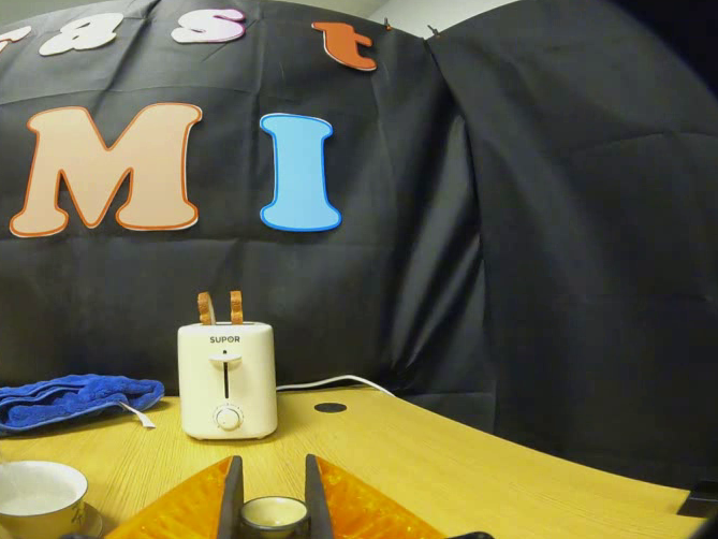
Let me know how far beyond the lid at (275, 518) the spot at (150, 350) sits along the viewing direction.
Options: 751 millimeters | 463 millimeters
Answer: 463 millimeters
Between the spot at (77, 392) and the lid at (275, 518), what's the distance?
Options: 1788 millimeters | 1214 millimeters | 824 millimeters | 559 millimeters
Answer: 559 millimeters
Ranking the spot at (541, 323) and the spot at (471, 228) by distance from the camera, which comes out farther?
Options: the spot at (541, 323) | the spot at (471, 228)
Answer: the spot at (471, 228)
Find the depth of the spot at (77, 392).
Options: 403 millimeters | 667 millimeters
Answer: 403 millimeters
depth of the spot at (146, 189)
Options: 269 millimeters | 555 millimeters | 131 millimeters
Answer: 555 millimeters
